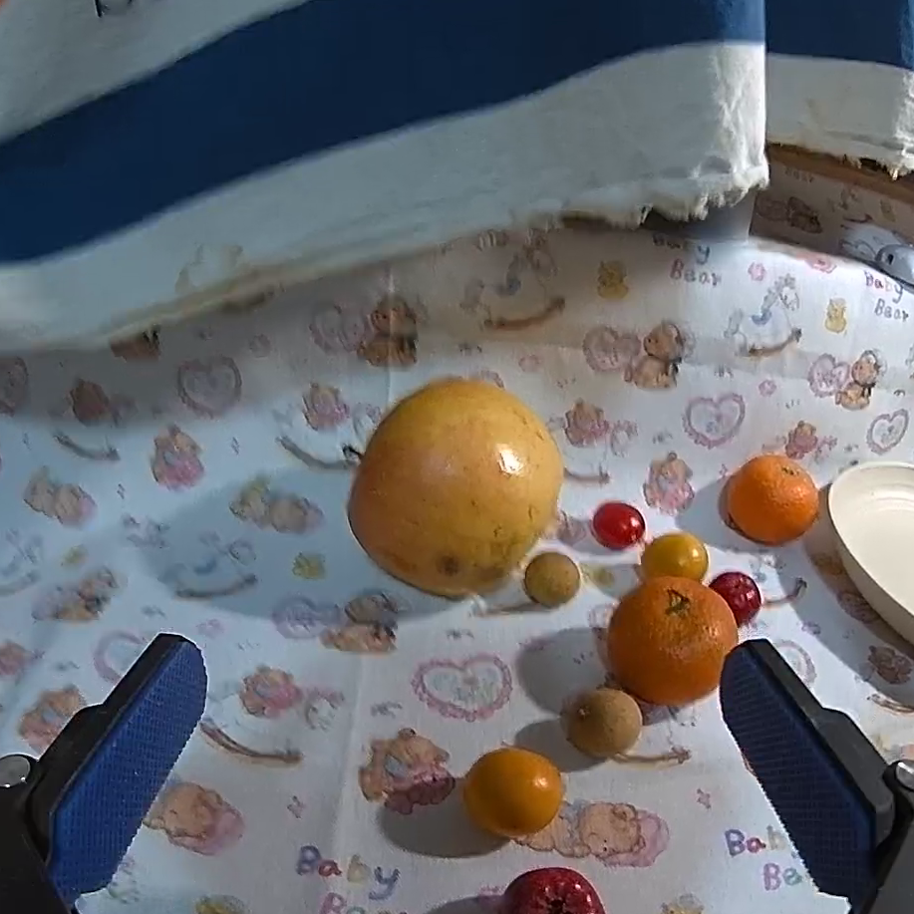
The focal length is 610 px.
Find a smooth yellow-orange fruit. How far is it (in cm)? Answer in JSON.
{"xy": [458, 474], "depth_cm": 21.1}
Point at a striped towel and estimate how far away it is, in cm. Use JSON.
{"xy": [138, 61], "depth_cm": 17.8}
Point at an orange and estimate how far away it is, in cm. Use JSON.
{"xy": [773, 501], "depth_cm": 27.8}
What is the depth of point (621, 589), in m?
0.27
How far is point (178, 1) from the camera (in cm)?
17.0
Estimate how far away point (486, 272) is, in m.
0.27
